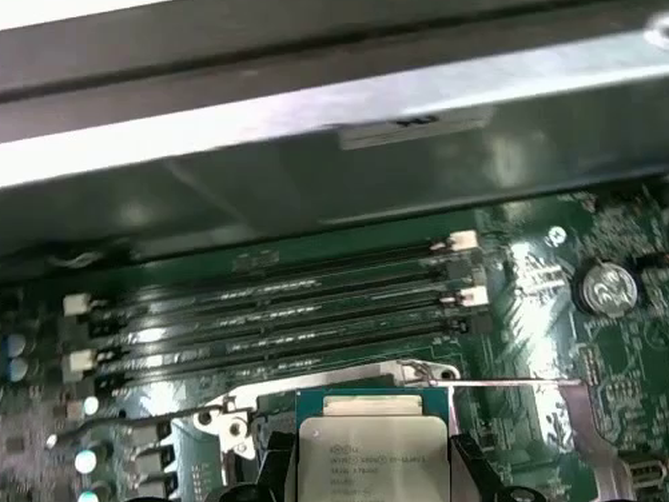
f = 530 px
**Question:** Camera distance of the spot at (537, 16)? No need to be exact.
**Answer:** 6 cm

**Question:** Camera distance of the chip at (373, 475)? No need to be exact.
**Answer:** 15 cm

**Question:** Camera distance of the spot at (452, 479)? No need to be exact.
**Answer:** 14 cm

**Question:** Camera distance of the spot at (190, 147)? No need to be exact.
**Answer:** 6 cm

**Question:** Camera distance of the spot at (626, 331)? No need to be exact.
**Answer:** 20 cm

**Question:** Camera distance of the spot at (585, 108)? No need to be exact.
**Answer:** 11 cm

**Question:** Say how far the spot at (190, 147) is from the chip at (373, 475). No need to be exact.
**Answer:** 12 cm

